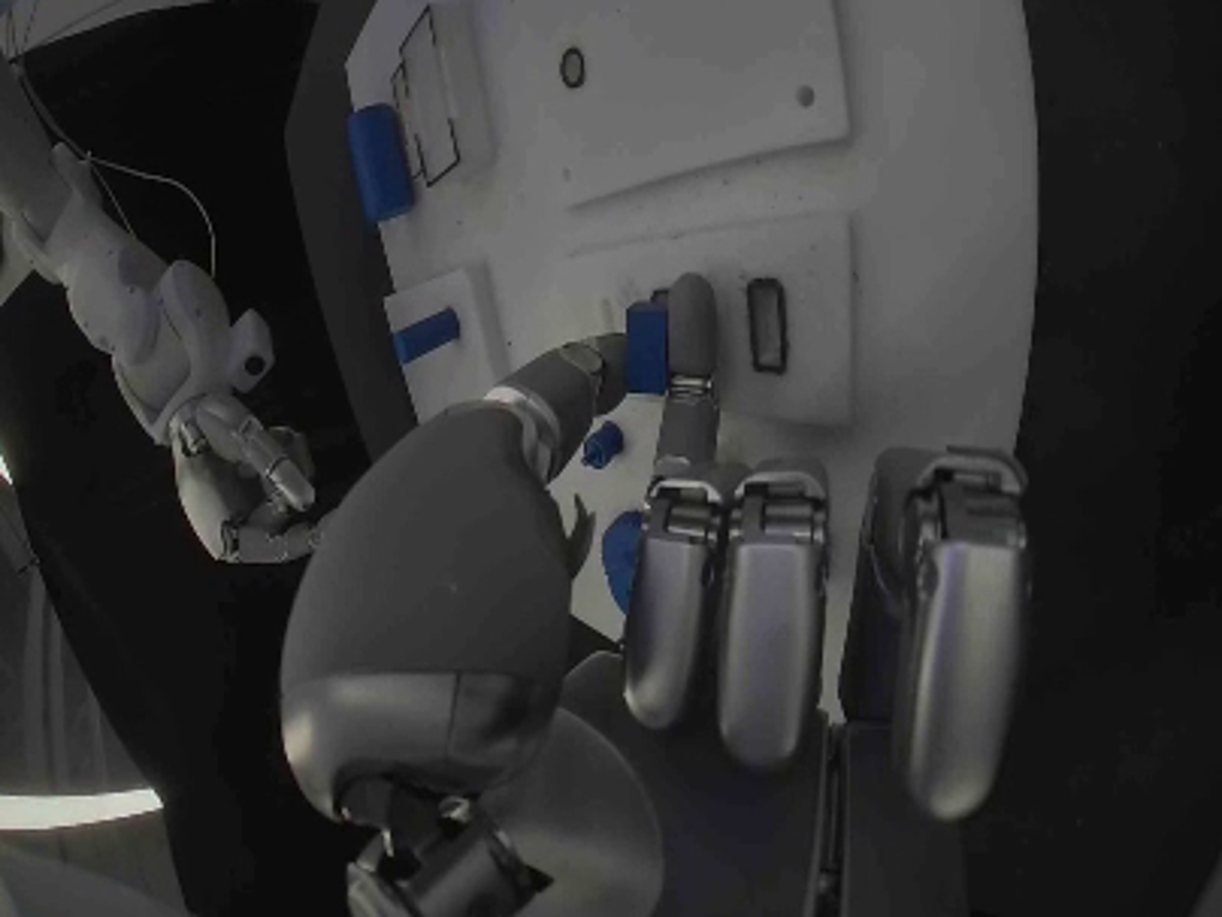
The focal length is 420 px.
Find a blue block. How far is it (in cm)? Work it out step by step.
Pixel: (379, 170)
Opposite edges: (367, 106), (390, 216)
Size in the image = sqrt((390 - 367)**2 + (216 - 106)**2) = 112 px
Actual size ~ 5.8 cm
Distance from the camera = focal length * actual size / size in the image = 420 * 5.8 / 112 = 21.8 cm
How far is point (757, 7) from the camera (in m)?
0.08
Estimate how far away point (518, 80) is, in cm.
14.8
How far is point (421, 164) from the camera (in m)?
0.18
